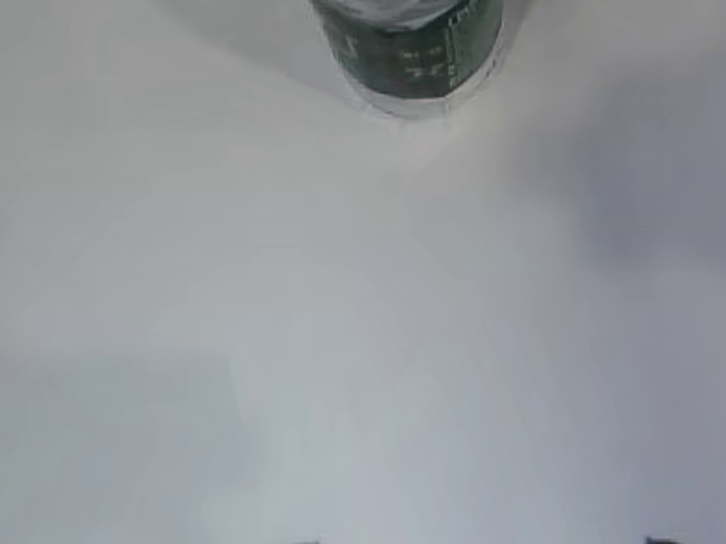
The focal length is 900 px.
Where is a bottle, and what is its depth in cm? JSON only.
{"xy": [412, 24], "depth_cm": 24.8}
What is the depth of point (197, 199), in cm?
33.0
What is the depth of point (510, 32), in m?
0.328
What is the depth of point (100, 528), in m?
0.323
